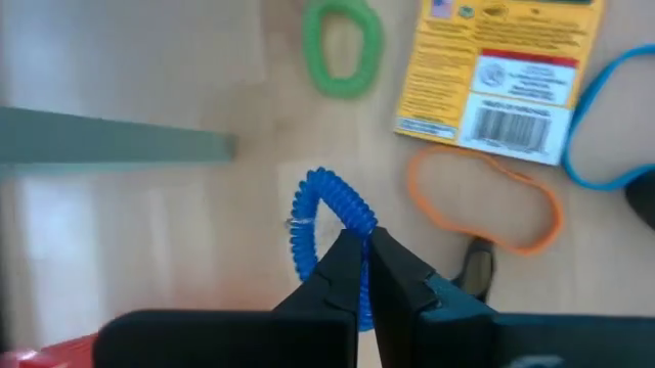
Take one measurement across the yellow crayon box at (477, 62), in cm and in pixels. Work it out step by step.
True span ≈ 6.9 cm
Opposite edges: (414, 49), (580, 83)
Span in the image = sqrt((580 - 414)^2 + (83 - 49)^2) = 169 px
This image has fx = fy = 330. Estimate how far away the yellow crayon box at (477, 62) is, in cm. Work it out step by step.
Distance = focal length * true span / span in the image = 330 * 6.9 / 169 = 13.5 cm
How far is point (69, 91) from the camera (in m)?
0.228
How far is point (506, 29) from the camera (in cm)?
13.9
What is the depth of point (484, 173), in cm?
15.5
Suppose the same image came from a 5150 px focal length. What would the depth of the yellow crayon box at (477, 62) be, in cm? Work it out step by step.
Distance = focal length * true span / span in the image = 5150 * 6.9 / 169 = 210.3 cm
